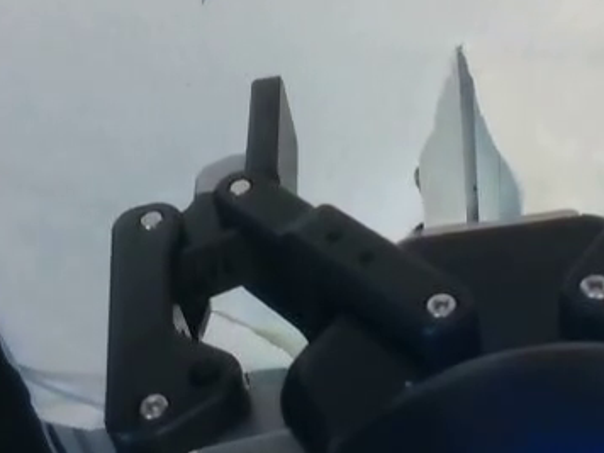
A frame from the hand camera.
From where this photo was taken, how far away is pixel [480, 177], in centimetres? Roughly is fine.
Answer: 70 centimetres
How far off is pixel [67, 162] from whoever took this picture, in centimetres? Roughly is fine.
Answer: 71 centimetres
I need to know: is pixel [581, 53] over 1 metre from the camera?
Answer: No
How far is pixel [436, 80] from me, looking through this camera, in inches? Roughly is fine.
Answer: 25 inches
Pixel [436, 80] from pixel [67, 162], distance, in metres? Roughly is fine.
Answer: 0.26 metres
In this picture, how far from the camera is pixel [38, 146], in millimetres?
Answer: 701 millimetres
